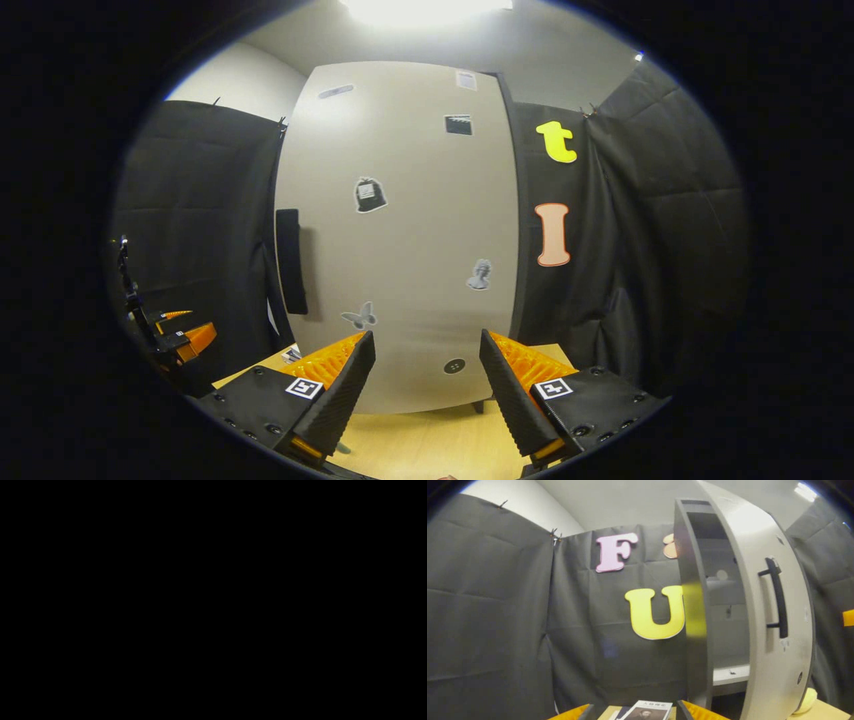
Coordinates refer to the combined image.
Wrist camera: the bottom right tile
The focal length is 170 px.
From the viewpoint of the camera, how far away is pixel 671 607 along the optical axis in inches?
36.92

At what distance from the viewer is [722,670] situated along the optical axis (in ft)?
1.44

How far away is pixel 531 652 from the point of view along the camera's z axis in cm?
74.7

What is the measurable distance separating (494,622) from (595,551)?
2.849 ft

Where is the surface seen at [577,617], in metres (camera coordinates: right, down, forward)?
(-0.392, 0.116, 0.972)

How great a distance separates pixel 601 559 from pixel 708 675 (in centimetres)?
104.6

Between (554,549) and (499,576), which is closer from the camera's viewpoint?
(499,576)

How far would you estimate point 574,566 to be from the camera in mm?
1111

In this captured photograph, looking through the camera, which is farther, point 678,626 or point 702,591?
point 678,626

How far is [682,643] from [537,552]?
1.20 meters

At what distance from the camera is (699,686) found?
42.6 cm

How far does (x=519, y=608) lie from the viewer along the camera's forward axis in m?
0.76

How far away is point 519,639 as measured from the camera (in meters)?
0.70

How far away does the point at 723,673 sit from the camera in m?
0.41

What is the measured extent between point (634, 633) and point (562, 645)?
0.47 metres

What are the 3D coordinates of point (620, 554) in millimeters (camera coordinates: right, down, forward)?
(-138, -369, 1139)
